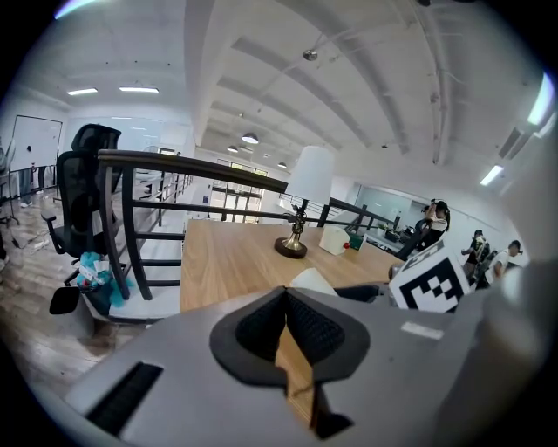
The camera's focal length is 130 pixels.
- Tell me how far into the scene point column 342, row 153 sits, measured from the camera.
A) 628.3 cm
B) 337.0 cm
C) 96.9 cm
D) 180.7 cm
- A
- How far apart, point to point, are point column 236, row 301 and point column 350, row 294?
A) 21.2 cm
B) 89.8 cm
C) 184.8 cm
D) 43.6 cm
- A
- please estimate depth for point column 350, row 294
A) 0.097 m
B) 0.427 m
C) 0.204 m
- C
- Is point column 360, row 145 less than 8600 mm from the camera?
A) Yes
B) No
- A
